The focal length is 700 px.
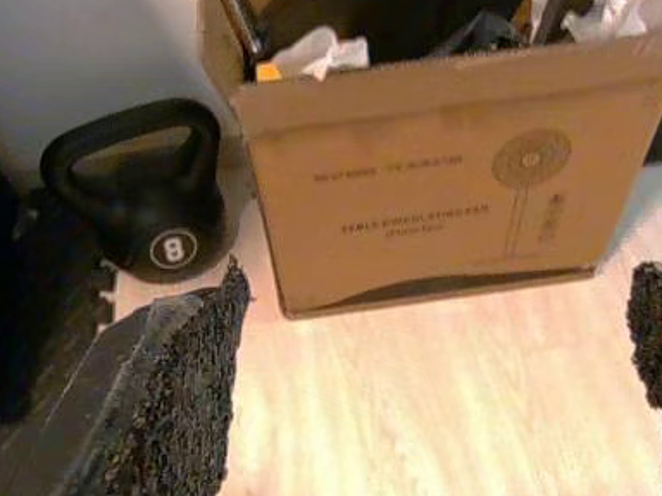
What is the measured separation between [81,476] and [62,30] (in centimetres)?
96.6

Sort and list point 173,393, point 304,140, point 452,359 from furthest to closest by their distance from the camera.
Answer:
point 452,359
point 304,140
point 173,393

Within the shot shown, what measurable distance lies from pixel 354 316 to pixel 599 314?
0.31 m

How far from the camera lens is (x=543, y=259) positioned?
0.87 meters

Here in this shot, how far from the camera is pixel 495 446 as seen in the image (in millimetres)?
784

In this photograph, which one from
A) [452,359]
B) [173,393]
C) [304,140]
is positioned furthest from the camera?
[452,359]

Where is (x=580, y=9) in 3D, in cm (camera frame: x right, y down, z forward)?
(21.7, -20.8, 59.6)

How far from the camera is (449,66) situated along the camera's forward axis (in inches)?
23.29

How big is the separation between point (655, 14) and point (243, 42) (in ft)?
1.30

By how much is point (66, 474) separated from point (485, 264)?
0.83 meters

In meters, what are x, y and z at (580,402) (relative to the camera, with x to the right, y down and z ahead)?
(0.292, 0.181, 0.805)

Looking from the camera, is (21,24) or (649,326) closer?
(649,326)

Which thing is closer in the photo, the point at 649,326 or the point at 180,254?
the point at 649,326

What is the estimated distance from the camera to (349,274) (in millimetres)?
853

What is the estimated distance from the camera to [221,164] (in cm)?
110.9

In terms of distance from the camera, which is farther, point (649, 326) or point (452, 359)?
point (452, 359)

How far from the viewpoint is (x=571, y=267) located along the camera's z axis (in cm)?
89.0

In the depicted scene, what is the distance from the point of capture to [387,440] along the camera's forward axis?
0.80 m

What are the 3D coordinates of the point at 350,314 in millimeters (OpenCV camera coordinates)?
(27, 87, 919)

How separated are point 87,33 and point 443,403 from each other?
658 mm

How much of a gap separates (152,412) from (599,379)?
32.81 inches

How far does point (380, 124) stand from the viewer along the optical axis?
654 millimetres

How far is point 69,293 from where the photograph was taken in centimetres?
96.8
